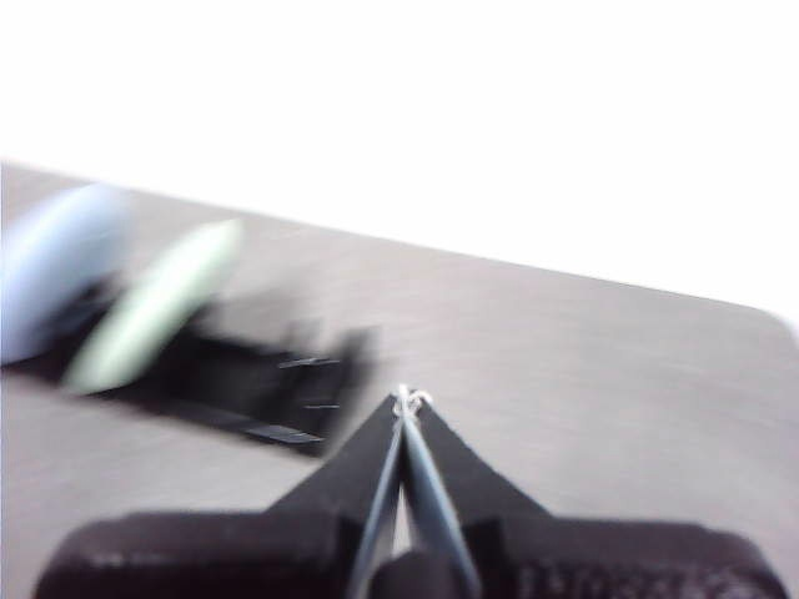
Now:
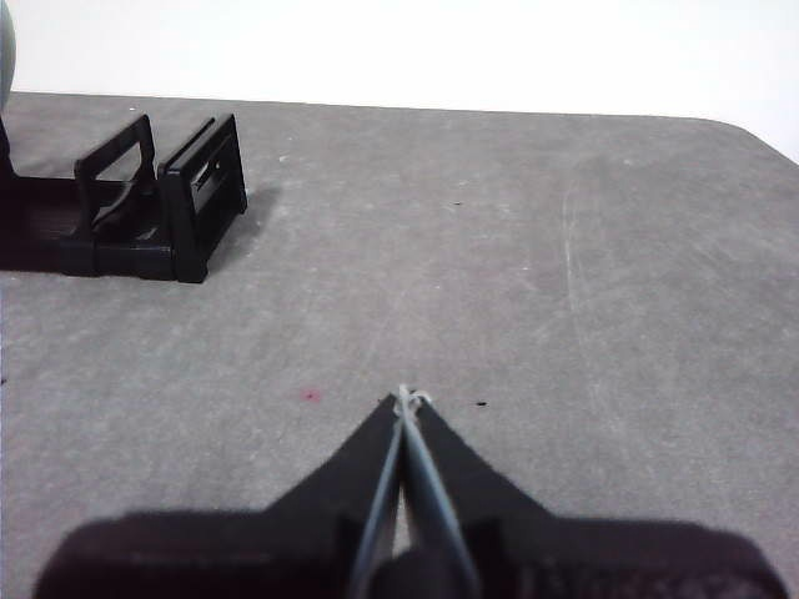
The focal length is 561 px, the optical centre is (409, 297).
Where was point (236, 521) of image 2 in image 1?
on the gripper
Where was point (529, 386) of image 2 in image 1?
out of view
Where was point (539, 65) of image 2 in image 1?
[634, 244]
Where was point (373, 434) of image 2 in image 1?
on the gripper
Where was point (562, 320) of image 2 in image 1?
hidden
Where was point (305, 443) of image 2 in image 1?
out of view
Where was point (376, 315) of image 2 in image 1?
hidden
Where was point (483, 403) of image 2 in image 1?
out of view
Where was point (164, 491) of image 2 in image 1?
out of view
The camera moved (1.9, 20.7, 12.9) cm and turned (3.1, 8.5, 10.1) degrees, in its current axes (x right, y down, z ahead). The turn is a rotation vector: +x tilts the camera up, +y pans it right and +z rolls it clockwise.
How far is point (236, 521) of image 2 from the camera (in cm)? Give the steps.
Match in image 1: it moves with the camera, so can't triangulate
Depth by eye ~ 5.6 cm
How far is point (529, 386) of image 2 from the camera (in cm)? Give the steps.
Match in image 1: out of view, so can't triangulate
Depth by eye ~ 30.2 cm
